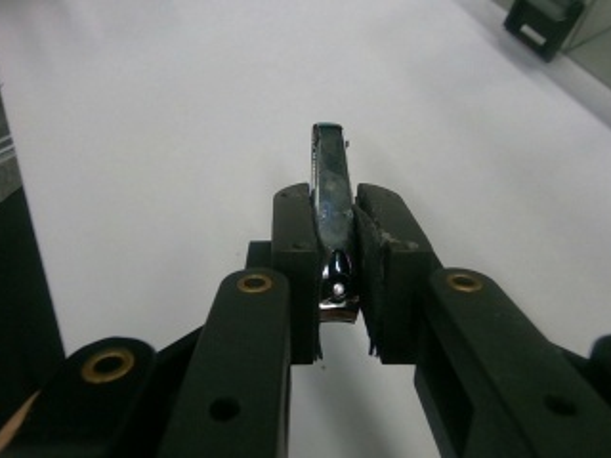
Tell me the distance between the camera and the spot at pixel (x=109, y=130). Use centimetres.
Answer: Looks like 18.8 cm.
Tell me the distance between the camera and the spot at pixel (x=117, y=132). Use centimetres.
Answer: Looks like 18.7 cm.
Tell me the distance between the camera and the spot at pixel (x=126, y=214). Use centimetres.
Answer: Looks like 16.7 cm.
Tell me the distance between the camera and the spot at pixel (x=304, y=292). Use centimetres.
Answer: Looks like 8.2 cm.
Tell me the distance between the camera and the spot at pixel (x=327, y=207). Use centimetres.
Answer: Looks like 10.2 cm.
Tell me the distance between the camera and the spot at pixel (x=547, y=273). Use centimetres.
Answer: Looks like 13.6 cm.
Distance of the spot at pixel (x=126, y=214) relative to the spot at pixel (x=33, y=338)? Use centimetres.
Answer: That's roughly 10.0 cm.
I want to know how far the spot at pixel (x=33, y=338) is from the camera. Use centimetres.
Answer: Approximately 21.0 cm.
